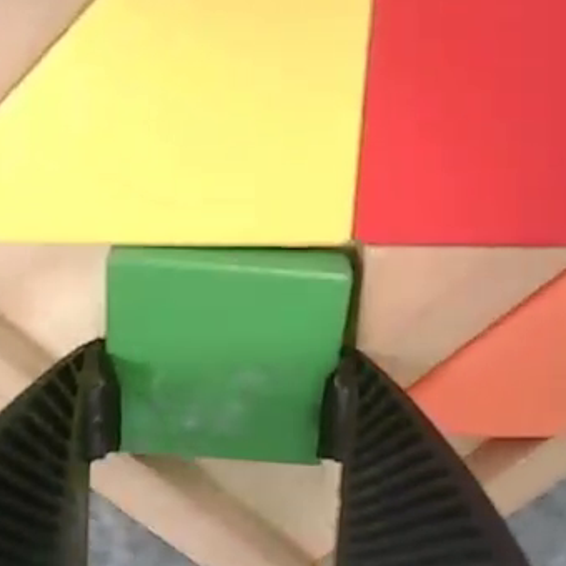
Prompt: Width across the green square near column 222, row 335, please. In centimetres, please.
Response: Approximately 3.7 cm.

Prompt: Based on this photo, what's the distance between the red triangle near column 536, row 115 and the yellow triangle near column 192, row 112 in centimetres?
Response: About 5.4 cm, straight-line.

